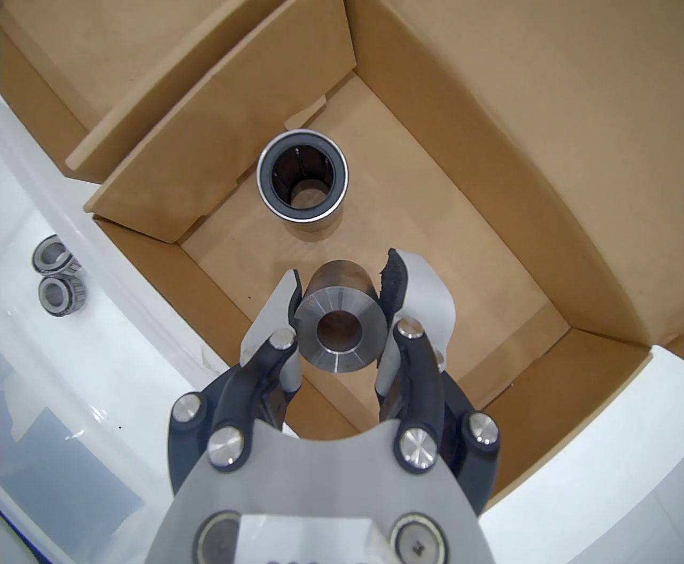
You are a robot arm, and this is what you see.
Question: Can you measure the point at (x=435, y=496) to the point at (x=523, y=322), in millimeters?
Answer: 215 mm

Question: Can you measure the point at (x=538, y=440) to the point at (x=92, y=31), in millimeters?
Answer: 481 mm

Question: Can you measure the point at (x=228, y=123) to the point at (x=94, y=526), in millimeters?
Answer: 437 mm

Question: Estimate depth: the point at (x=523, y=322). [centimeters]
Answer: 21.0 cm

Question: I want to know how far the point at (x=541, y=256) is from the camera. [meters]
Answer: 0.176 m

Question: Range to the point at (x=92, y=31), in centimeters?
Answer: 19.1 cm

